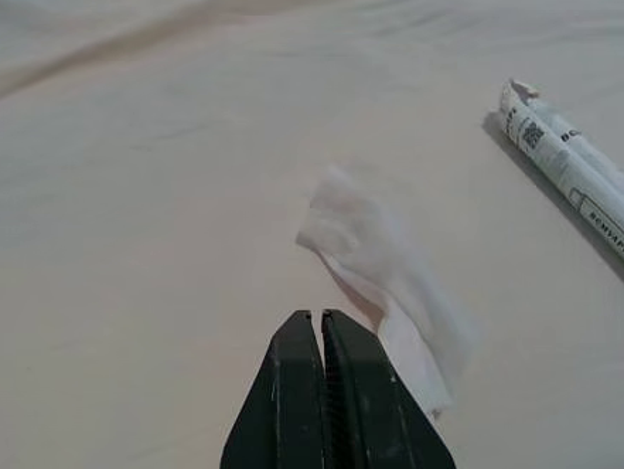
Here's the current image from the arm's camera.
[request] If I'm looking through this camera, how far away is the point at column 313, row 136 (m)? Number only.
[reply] 0.255
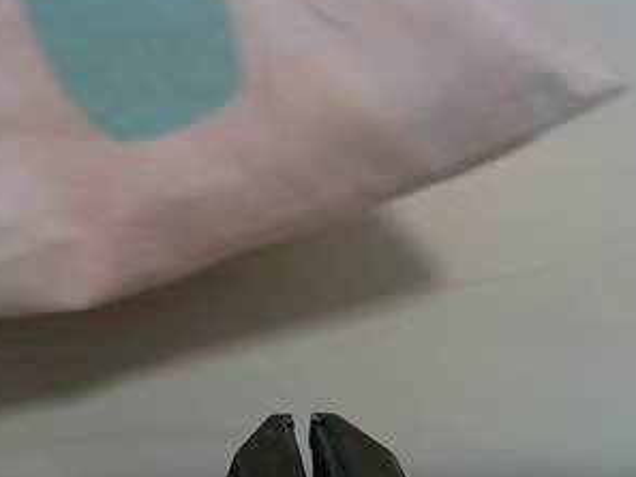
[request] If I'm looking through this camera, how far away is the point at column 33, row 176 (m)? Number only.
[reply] 0.162
